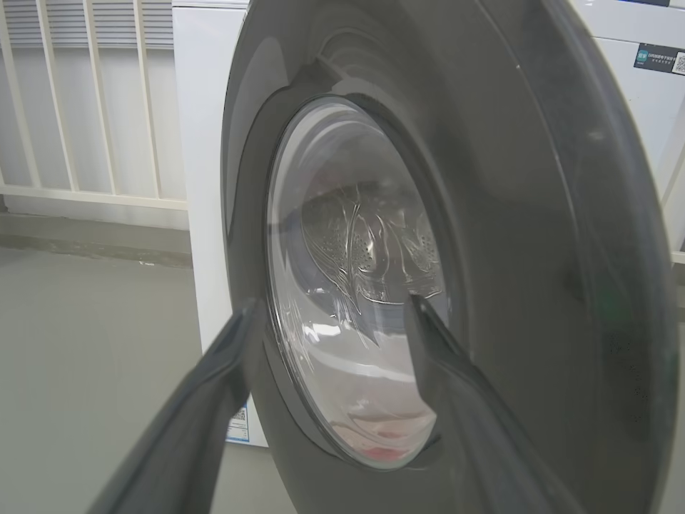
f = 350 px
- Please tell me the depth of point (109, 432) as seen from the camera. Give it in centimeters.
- 68.3 centimeters, roughly.
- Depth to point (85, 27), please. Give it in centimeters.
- Roughly 132.8 centimeters from the viewpoint.
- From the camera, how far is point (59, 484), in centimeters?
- I'd estimate 57.0 centimeters.
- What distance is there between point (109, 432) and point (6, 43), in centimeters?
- I get 167.0 centimeters.
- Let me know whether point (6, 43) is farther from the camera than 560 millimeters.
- yep
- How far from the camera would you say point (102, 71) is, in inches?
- Its depth is about 53.9 inches.
